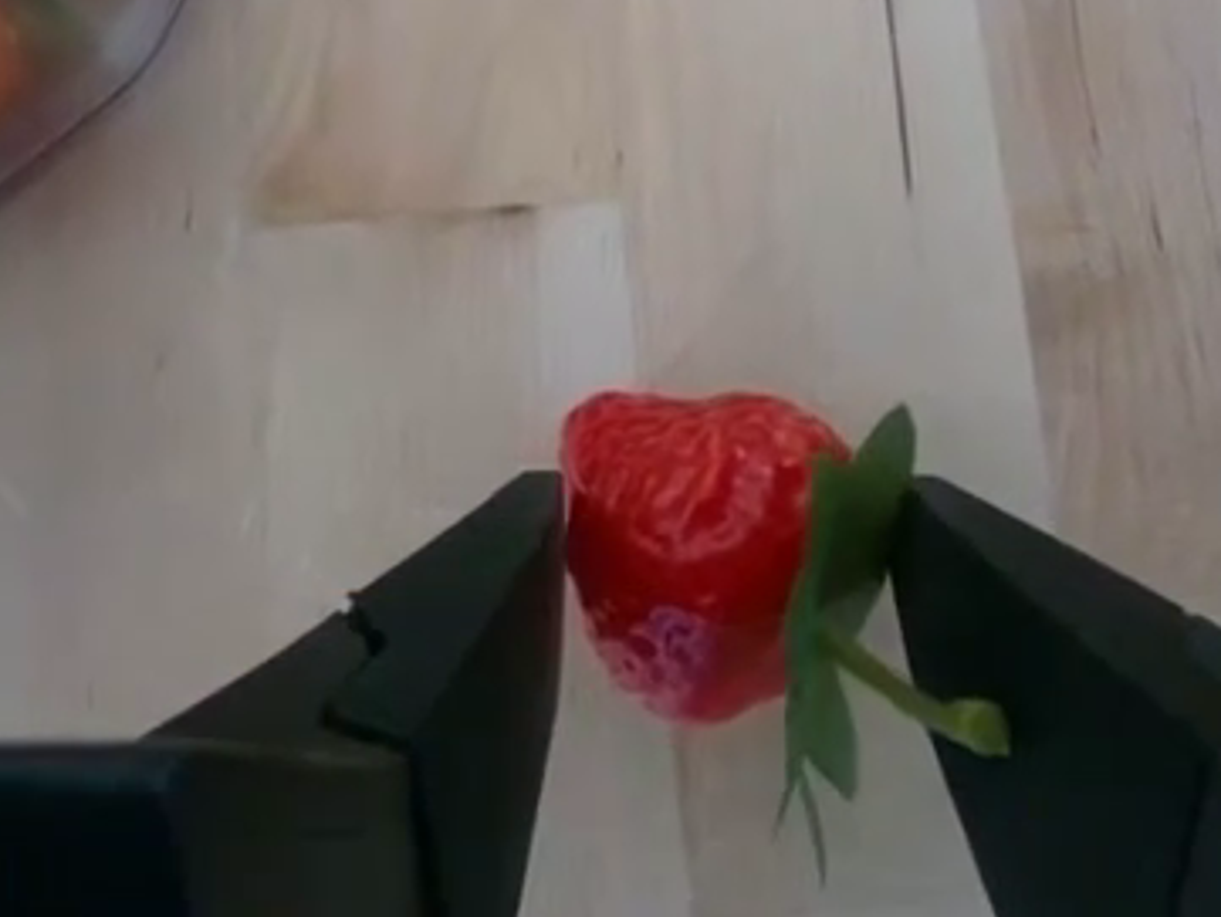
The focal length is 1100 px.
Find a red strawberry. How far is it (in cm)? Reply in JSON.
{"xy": [684, 472], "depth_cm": 10.2}
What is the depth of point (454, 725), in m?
0.063
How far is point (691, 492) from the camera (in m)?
0.101
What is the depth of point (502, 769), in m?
0.075
